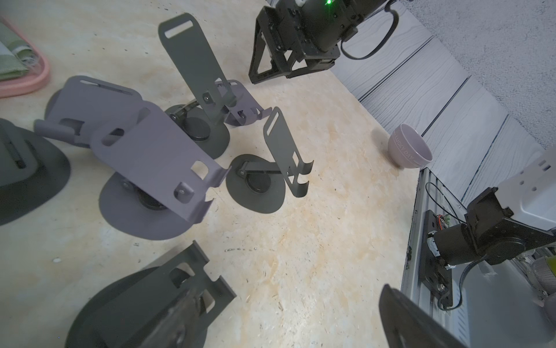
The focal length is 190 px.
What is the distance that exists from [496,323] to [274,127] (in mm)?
564

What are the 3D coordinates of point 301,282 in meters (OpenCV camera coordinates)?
(0.019, 0.104, 0.223)

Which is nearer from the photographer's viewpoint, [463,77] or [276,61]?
[276,61]

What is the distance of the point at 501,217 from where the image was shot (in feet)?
0.93

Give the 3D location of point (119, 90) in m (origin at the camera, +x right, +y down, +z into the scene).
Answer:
(-0.172, -0.091, 0.202)

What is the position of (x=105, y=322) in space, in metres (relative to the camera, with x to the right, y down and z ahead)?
(-0.114, 0.081, 0.123)

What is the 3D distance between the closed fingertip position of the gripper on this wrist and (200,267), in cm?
10.2

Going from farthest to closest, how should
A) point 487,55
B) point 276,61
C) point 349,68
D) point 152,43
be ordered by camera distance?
point 349,68
point 487,55
point 152,43
point 276,61

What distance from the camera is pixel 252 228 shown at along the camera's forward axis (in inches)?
8.82

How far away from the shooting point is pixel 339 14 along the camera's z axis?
209mm

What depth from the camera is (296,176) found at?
0.23m

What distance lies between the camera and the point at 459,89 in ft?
1.66

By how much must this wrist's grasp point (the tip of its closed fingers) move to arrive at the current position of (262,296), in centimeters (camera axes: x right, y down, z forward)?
(-2.2, 5.4, 9.9)

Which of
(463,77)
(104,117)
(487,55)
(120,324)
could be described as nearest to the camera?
(120,324)

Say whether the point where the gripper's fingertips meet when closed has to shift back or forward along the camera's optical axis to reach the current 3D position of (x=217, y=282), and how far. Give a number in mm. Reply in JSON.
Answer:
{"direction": "forward", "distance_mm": 70}

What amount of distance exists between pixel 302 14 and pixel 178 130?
0.19m

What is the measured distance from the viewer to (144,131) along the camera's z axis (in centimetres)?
13.9

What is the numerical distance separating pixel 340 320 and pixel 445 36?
0.64 metres

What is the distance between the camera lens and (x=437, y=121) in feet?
1.83

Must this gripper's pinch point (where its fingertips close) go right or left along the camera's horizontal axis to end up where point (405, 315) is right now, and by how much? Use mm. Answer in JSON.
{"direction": "right", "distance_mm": 46}

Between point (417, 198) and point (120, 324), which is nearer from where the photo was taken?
point (120, 324)

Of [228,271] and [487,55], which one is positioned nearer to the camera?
[228,271]

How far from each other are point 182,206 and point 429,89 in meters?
0.67

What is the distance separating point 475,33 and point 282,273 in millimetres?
651

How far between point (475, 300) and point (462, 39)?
1.790ft

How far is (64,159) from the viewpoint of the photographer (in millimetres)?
166

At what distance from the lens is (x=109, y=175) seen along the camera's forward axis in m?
0.18
